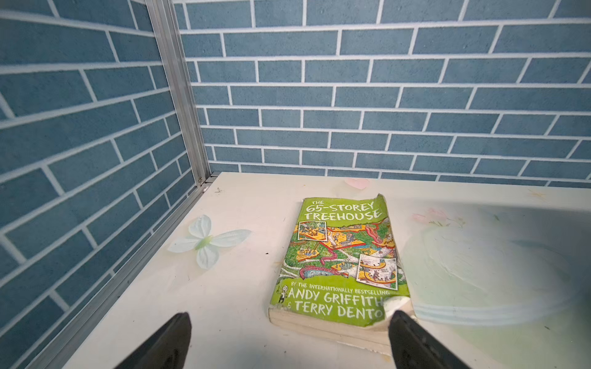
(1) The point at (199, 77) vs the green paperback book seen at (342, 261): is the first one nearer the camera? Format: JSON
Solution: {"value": false}
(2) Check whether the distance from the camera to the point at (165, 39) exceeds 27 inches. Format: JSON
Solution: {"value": false}
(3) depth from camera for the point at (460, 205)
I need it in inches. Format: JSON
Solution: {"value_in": 14.9}
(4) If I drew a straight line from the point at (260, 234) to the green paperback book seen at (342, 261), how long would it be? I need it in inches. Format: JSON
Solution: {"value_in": 5.4}
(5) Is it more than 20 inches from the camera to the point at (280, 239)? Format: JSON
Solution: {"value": false}
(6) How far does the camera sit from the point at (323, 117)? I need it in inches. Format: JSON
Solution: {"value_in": 16.9}
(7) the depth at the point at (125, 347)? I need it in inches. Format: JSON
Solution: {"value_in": 7.8}
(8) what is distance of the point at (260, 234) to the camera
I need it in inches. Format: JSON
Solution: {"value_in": 12.6}
